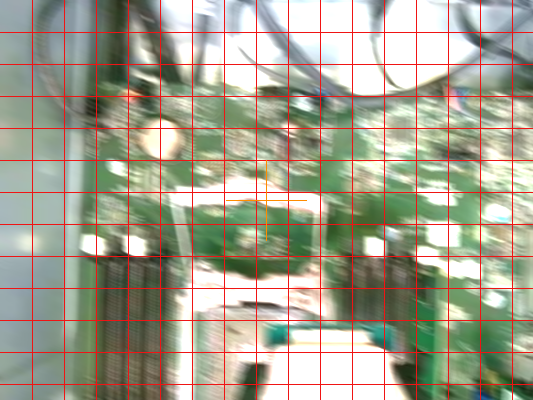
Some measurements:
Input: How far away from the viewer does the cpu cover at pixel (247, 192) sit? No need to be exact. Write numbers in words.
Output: nine inches
